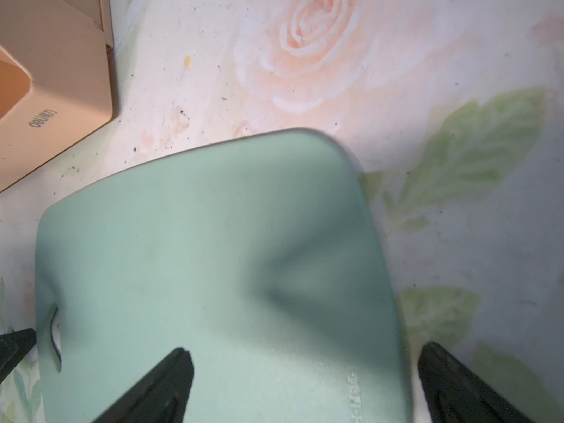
What is the current distance between the fingertips and the green cutting board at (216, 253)? Give it in centimetres. A rough figure will do. Reply in plain English.
=> Distance from the fingertips to the green cutting board: 7 cm.
How far must I translate sideways so my jaws align with the peach file organizer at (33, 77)? Give it in centimetres. A rough figure will do. Use a full sentence.
=> In the left-right direction, the peach file organizer is displaced from the claw by 16 cm left.
How far in front of the tool tip does the peach file organizer sit along the approach axis, ignoring sideways offset? Give it in centimetres. A rough figure will do. Use a full sentence.
=> The peach file organizer lies ahead of the gripper tips, along the gripper axis, by 10 cm.
